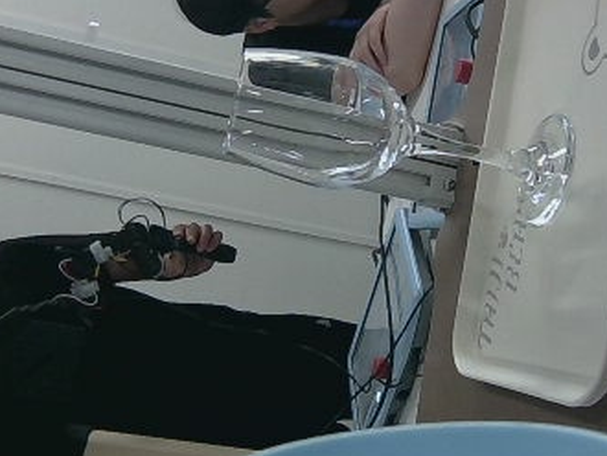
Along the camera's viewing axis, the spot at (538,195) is 513 millimetres out.
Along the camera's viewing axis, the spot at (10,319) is 1233 millimetres out.
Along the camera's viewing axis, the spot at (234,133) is 483 millimetres out.
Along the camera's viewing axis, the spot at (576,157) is 480 millimetres out.
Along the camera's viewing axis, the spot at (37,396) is 1220 millimetres out.
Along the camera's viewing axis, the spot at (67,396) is 1228 millimetres out.
